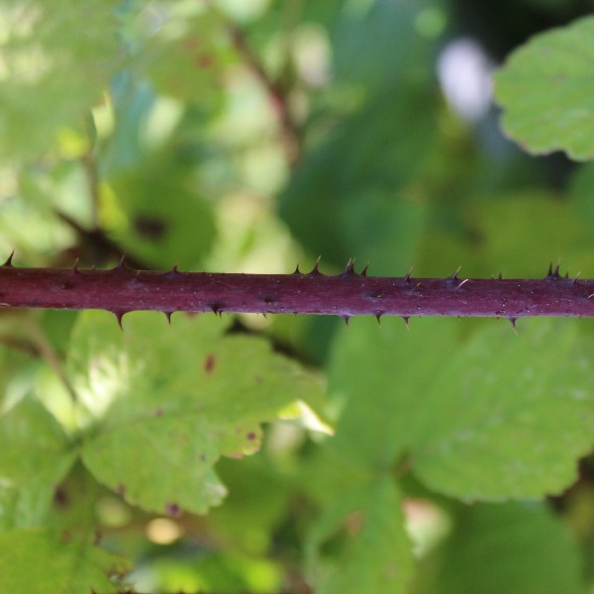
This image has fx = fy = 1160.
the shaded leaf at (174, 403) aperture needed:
4cm
